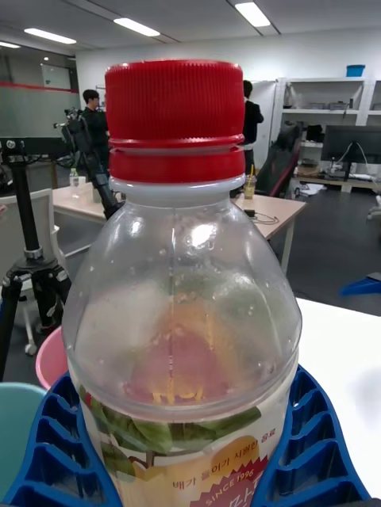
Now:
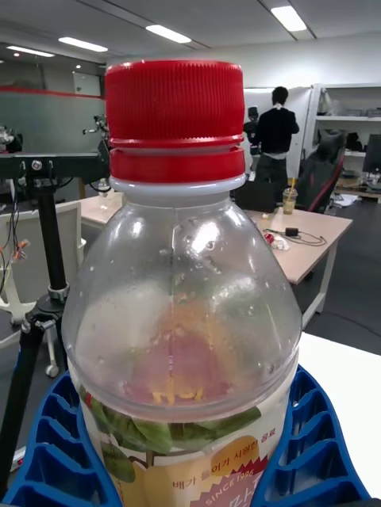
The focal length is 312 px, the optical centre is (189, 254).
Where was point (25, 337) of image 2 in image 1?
[6, 290]
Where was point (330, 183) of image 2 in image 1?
[288, 170]
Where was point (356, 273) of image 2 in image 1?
[316, 254]
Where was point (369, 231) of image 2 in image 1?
[331, 217]
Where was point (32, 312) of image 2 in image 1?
[11, 270]
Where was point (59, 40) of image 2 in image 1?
[26, 31]
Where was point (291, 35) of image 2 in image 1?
[257, 30]
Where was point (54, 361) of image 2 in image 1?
[32, 340]
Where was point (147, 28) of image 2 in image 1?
[115, 20]
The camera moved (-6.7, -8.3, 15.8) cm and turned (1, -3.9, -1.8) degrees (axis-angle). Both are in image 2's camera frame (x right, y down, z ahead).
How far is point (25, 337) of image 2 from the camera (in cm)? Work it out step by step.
Same point in image 1: (6, 290)
Lens distortion: small
With the camera's turn undone = (6, 290) rotated by (-1, 3.9, 1.8) degrees = (32, 289)
Parallax in y = 289 - 337 = -48 px
Pixels from centre = 289 - 254 = 35 px
Depth = (focal length · move down - pixels from centre · move ahead) / parallax = (312 · (-8.3) - 35 · 15.8) / (-48) = (-2589.6 - 553) / (-48) = -3142.6 / (-48) = 65.5 cm
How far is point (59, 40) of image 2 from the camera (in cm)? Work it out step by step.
Same point in image 1: (26, 31)
Lens distortion: too large to triangulate
Depth ≈ 622.9 cm
